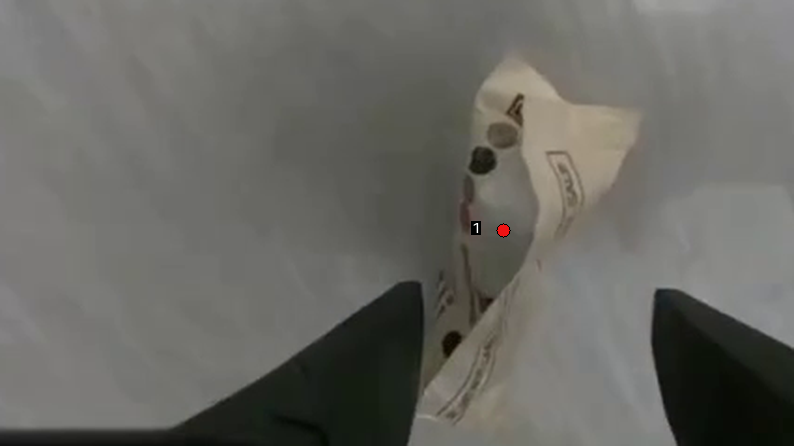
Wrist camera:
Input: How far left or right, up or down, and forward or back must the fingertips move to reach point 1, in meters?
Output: left: 0.008 m, then up: 0.018 m, then back: 0.006 m
